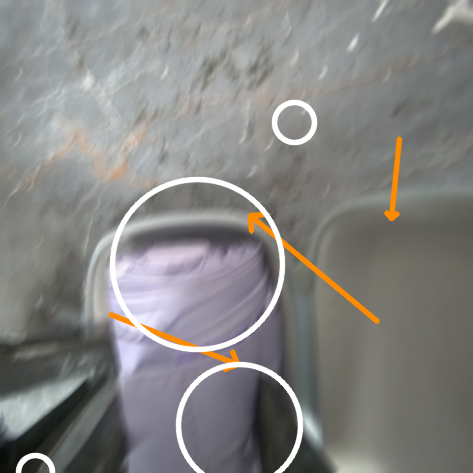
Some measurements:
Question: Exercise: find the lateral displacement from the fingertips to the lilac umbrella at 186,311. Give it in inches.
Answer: Left 0.2 inches

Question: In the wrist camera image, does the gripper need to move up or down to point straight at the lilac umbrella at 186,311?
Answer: Up

